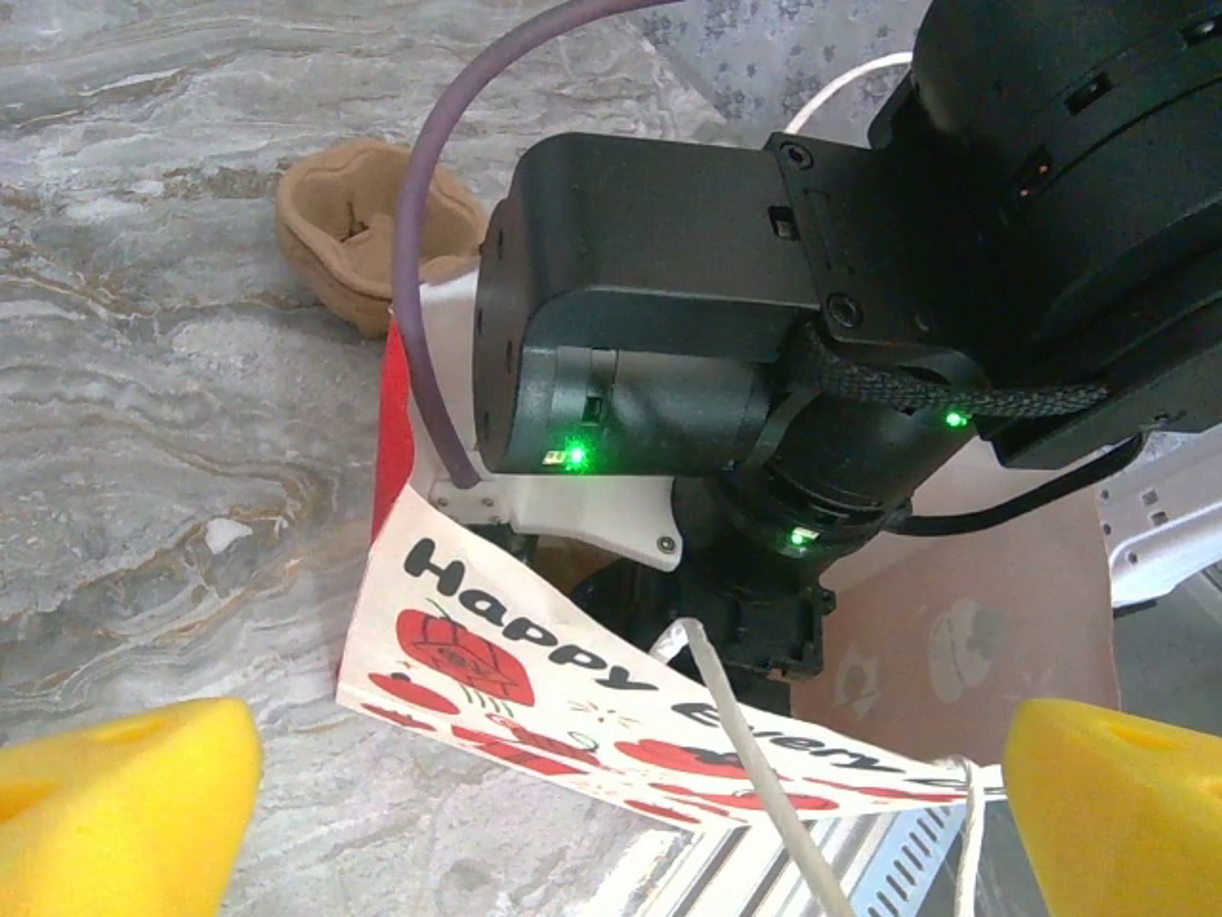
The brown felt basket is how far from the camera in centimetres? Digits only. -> 44.3
